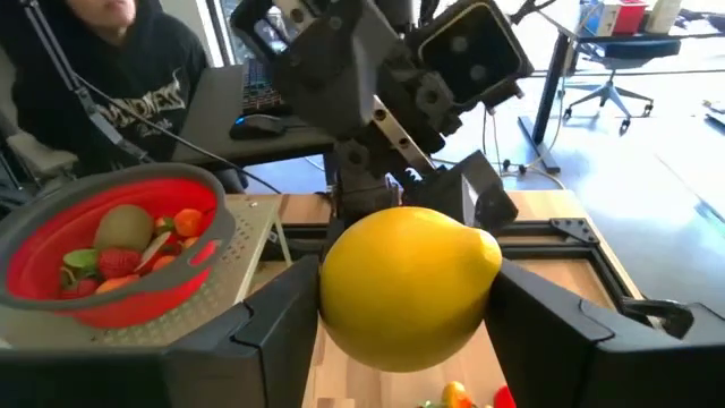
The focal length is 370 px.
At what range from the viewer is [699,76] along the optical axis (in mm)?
3323

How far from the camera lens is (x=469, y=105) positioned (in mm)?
215

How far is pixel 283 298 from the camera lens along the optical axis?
2.96 inches

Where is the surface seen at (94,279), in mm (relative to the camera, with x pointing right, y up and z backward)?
(-254, -69, -336)

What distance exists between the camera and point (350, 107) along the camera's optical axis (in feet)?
0.406

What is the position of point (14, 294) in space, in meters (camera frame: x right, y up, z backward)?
(-0.294, -0.074, -0.301)

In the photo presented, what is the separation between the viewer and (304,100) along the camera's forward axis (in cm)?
15.0

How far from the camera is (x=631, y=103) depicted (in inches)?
116.61

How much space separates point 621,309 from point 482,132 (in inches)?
91.98

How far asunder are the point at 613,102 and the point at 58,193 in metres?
3.602

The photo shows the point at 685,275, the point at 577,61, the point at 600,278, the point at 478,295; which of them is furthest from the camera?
the point at 577,61

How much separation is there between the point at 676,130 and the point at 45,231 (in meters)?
3.466

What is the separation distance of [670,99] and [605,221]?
1.980m

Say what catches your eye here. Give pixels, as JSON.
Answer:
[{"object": "dark hoodie", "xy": [102, 68]}]

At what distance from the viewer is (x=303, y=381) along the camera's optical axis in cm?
8.6

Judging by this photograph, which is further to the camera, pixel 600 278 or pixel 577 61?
pixel 577 61

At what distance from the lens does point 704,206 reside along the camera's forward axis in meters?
1.979

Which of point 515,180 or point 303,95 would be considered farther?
point 515,180
